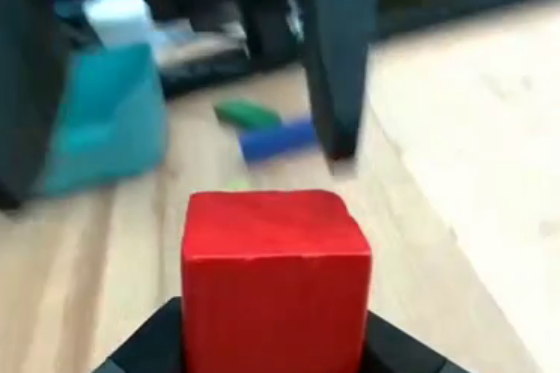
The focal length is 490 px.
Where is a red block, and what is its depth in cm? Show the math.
Pixel: (276, 260)
Opposite edges: (185, 345), (362, 345)
Apparent size = 362 - 185 = 177 px
Actual size ~ 2.9 cm
Depth = focal length * actual size / apparent size = 490 * 2.9 / 177 = 8.0 cm
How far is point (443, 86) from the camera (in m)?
0.433
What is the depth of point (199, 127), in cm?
49.6
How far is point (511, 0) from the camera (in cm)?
51.4
